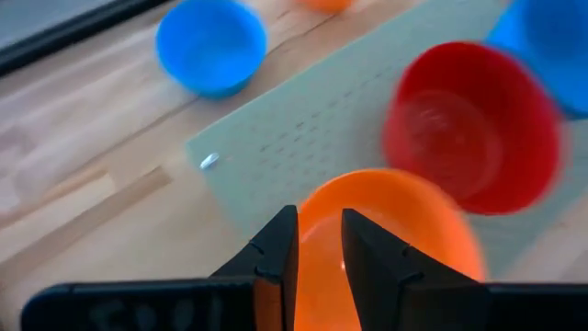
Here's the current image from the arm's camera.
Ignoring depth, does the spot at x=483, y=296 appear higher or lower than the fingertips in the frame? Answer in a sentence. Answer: In the frame, the spot at x=483, y=296 appears lower than the fingertips.
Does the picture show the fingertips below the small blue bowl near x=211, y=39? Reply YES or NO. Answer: YES.
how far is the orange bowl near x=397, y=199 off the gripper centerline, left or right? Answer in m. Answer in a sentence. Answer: The lateral offset of the orange bowl near x=397, y=199 from the gripper fingertips is 0.05 meters to the right.
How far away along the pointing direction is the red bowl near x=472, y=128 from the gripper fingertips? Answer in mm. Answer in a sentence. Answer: Moving straight along its axis, the tool tip reaches the level of the red bowl near x=472, y=128 after 137 millimeters.
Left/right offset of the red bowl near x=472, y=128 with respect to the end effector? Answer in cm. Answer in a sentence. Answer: The left/right displacement of the red bowl near x=472, y=128 relative to the tool tip is 13 centimeters to the right.
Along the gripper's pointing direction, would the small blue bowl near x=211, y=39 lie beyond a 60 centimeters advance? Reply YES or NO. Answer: NO.
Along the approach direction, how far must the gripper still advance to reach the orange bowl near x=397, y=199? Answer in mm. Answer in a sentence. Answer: The approach depth from the fingertips to the orange bowl near x=397, y=199 is about 67 millimeters.
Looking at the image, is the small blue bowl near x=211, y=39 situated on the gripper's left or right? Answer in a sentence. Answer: With the gripper as reference, the small blue bowl near x=211, y=39 sits to the left.
